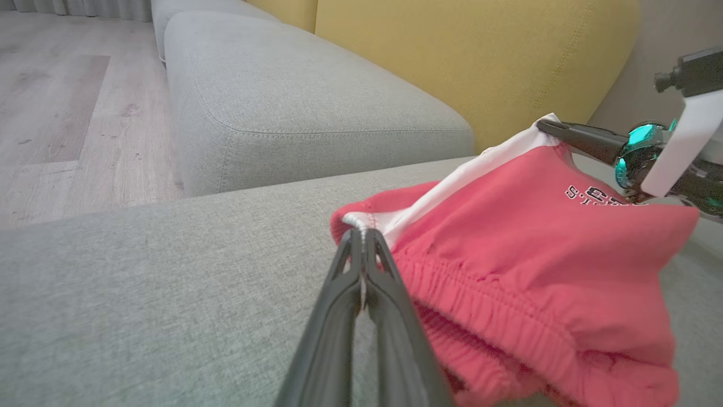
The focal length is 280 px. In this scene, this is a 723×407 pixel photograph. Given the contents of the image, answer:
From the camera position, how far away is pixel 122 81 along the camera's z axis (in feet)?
3.959

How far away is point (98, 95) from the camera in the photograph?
41.46 inches

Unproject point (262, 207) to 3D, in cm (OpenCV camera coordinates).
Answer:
(-6.5, -0.6, 18.2)

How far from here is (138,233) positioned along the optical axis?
14.4cm

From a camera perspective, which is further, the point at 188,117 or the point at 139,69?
the point at 139,69

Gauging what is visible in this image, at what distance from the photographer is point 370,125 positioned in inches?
18.17

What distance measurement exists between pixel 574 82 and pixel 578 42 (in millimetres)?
76

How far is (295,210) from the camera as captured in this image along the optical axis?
0.185 meters

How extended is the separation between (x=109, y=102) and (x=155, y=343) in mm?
1389

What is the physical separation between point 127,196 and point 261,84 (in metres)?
0.514

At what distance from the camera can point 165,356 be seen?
0.318 ft

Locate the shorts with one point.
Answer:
[536,255]

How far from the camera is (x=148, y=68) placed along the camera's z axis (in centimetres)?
139.0

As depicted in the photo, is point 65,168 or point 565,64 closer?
point 565,64

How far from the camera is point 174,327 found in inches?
4.17

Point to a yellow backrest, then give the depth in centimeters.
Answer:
(452, 51), 68.6 centimeters

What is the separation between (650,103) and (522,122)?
0.341 metres

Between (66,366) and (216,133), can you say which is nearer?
(66,366)

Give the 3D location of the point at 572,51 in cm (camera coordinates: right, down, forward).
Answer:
(40.4, -31.6, 51.0)
